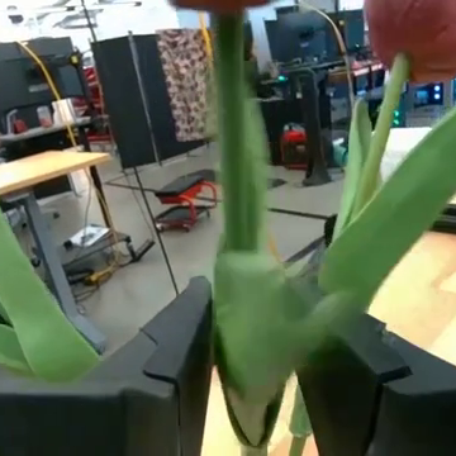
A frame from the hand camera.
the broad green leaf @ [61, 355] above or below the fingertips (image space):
below
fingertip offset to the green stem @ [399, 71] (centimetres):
4.3 right, then 5.9 up, then 2.7 forward
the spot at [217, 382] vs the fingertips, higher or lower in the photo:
lower
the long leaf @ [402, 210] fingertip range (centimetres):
4.5
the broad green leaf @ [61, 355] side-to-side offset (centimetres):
5.4 left
